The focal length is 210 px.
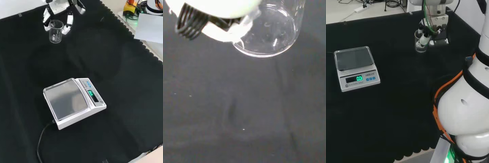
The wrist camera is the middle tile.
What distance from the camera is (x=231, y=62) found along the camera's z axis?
1.138ft

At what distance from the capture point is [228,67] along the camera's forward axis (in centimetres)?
34.2

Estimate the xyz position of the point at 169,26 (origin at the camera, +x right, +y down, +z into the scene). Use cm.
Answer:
(-14.0, -10.4, 39.7)

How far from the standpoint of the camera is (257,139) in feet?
0.910

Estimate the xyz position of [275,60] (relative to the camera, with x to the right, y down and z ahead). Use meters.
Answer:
(0.052, -0.035, 0.347)

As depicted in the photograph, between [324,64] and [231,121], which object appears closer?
[231,121]

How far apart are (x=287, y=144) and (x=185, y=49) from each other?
231 mm

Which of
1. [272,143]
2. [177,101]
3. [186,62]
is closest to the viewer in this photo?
[272,143]

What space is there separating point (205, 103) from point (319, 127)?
0.165 metres

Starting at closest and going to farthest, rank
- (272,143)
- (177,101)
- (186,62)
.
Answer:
(272,143), (177,101), (186,62)

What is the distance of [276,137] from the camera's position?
278mm

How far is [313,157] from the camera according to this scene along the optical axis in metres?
0.262

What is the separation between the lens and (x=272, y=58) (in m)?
0.349

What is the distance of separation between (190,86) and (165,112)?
2.07 inches

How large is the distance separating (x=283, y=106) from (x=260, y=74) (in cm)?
6.6

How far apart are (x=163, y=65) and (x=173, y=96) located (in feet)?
0.209

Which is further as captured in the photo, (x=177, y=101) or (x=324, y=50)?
(x=324, y=50)

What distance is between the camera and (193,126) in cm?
29.0

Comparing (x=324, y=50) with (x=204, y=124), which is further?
(x=324, y=50)

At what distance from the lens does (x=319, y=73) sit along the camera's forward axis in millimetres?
331

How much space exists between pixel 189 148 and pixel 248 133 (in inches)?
3.10

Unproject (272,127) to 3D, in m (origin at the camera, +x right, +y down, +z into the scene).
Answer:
(0.039, 0.063, 0.285)

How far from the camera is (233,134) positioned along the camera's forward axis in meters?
0.282
